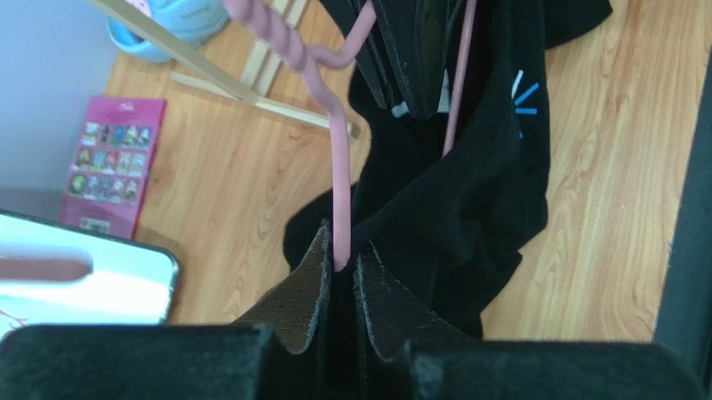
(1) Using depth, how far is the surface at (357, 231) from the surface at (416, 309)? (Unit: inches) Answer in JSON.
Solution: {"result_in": 1.9}
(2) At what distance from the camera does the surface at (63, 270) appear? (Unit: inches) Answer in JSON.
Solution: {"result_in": 19.6}
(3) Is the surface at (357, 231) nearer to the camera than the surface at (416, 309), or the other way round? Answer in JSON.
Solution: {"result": "surface at (416, 309)"}
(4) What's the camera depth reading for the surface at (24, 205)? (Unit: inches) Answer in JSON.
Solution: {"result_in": 23.6}
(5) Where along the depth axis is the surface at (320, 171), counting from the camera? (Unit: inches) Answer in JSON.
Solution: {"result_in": 20.1}
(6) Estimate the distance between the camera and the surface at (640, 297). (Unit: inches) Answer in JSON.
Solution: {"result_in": 15.1}
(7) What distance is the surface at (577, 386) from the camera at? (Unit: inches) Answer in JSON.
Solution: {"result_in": 1.3}
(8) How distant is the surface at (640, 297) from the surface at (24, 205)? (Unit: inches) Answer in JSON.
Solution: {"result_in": 27.5}
